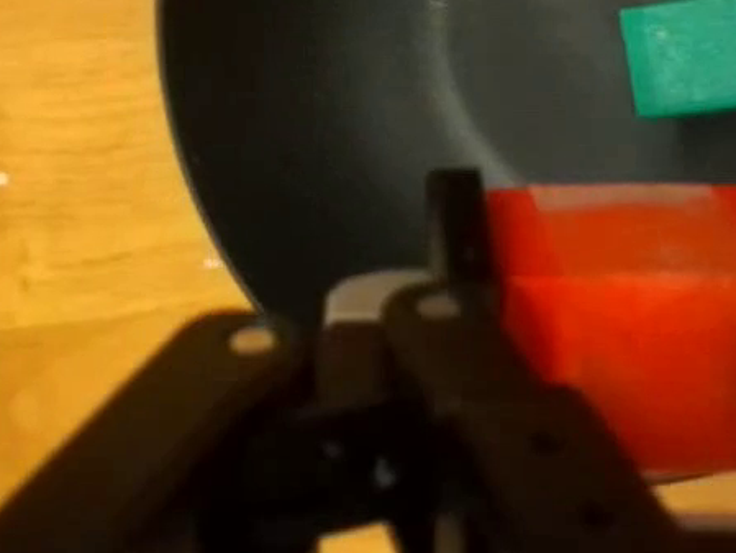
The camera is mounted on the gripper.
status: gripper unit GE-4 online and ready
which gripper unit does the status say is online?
the status says it's unit GE-4.
How far are the red-orange block at (684, 353) and the green block at (718, 53) from each other (cm)?
13
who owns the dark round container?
can't tell from a photo
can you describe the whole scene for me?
a dark gripper reaches in from the bottom of the view, over a dark round pan or bowl on a yellowish wooden surface. there's a red-orange block right by the gripper and a green one at the upper right. the close-up parts look pretty blurry.
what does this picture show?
a robot gripper next to a red-orange block, over a dark pan or bowl that also has a green block in it.
What's the length of the vector from the point at (712, 143) to the point at (222, 51) (cm)?
12
Which one's nearer, the point at (422, 260) or the red-orange block at (684, 353)?
red-orange block at (684, 353)
Let me check the distance from the point at (422, 260) to the point at (90, 192). (in cm)
12
